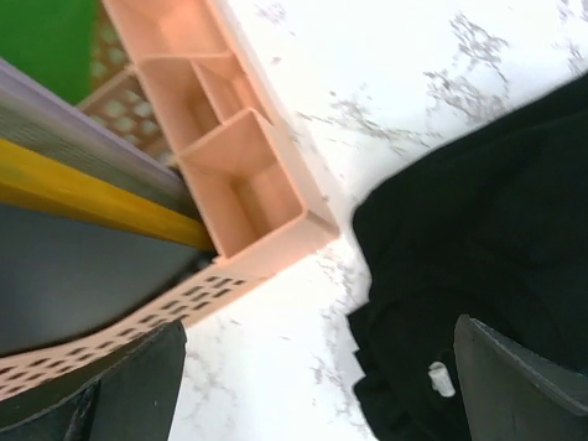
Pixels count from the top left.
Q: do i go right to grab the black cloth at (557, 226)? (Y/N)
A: Y
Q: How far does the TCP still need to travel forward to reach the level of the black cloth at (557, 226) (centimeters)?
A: Around 12.3 cm
